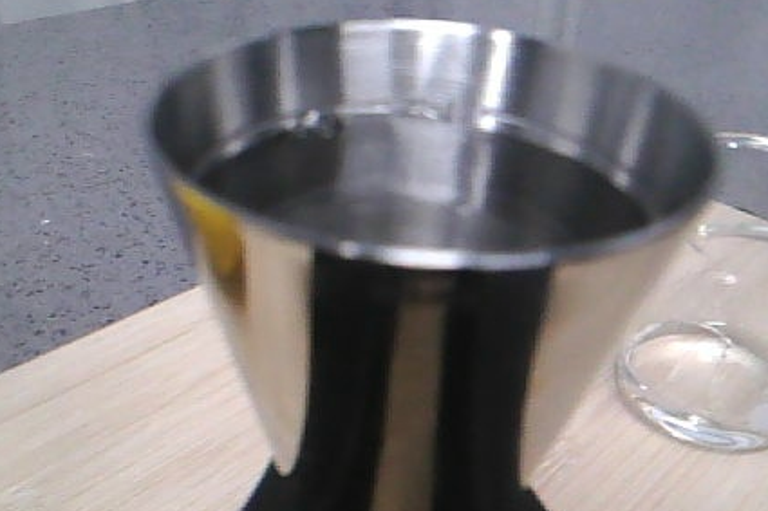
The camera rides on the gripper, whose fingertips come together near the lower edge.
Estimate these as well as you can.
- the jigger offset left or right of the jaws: 4 millimetres right.
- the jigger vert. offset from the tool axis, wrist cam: 43 millimetres up.
